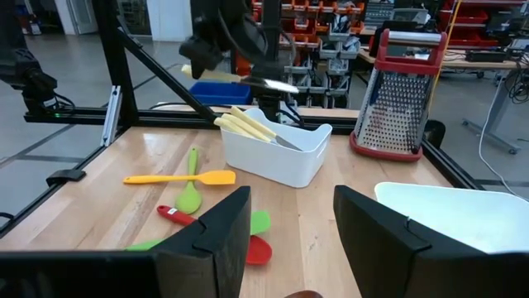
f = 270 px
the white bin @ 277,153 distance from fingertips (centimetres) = 36.3
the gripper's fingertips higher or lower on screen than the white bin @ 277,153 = lower
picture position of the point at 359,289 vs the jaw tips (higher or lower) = lower
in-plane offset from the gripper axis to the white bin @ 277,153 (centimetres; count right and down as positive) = 0.8, 11.4
